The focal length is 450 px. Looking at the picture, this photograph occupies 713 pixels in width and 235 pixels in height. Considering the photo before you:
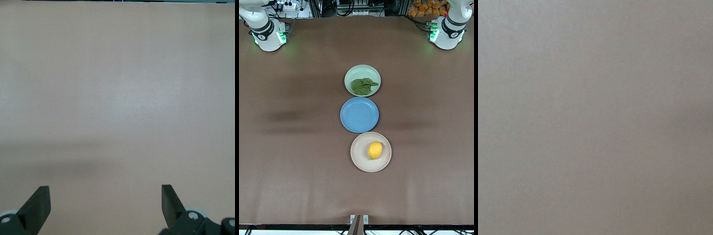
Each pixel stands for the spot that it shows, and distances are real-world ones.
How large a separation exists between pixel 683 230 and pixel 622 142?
0.147 m

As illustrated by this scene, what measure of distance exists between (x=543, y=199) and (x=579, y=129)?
0.107m

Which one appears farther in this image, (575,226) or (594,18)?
(575,226)

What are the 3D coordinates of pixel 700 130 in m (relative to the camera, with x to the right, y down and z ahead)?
(0.136, 0.017, 0.573)

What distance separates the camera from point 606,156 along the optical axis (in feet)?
1.938

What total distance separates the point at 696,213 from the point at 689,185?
0.041m

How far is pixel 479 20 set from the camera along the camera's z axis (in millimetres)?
565

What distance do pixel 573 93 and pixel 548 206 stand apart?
15.6 cm

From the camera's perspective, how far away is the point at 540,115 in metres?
0.586

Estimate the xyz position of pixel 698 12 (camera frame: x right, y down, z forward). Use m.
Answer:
(0.127, -0.130, 0.541)

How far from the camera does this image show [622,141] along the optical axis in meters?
0.585

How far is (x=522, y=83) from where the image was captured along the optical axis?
578 millimetres

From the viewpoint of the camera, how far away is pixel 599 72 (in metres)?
0.568

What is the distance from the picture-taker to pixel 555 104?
1.907ft

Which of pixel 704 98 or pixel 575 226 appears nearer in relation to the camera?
pixel 704 98

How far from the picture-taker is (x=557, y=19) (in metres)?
0.557

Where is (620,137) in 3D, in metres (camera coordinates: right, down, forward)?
(0.033, 0.026, 0.584)

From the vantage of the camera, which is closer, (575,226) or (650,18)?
(650,18)

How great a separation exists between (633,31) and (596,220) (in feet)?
0.832

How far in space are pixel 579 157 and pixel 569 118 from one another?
5.4 cm

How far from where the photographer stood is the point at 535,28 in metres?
0.562
